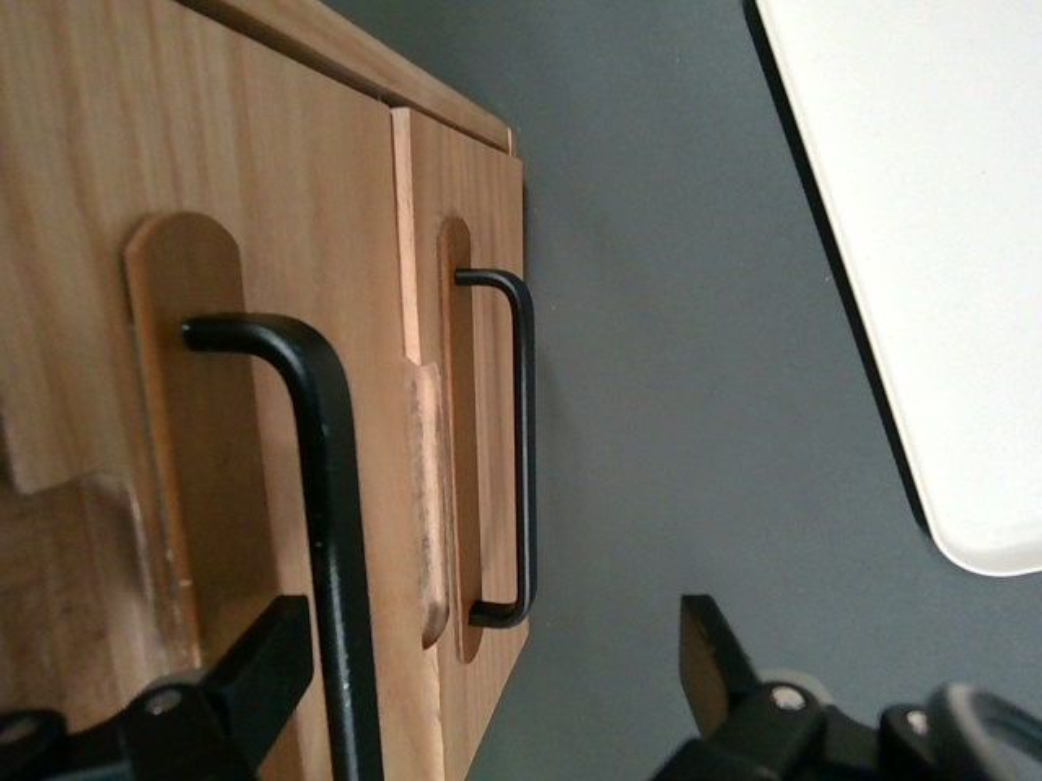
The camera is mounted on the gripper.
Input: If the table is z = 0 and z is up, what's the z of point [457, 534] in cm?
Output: About 14.1 cm
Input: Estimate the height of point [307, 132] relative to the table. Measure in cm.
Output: About 22.0 cm
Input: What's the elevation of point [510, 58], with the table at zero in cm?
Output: About 0.0 cm
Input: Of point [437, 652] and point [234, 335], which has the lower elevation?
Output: Point [437, 652]
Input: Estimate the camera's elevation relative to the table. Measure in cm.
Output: About 38.5 cm
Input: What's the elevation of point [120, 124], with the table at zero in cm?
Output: About 28.4 cm
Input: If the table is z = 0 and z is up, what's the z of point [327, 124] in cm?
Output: About 20.9 cm
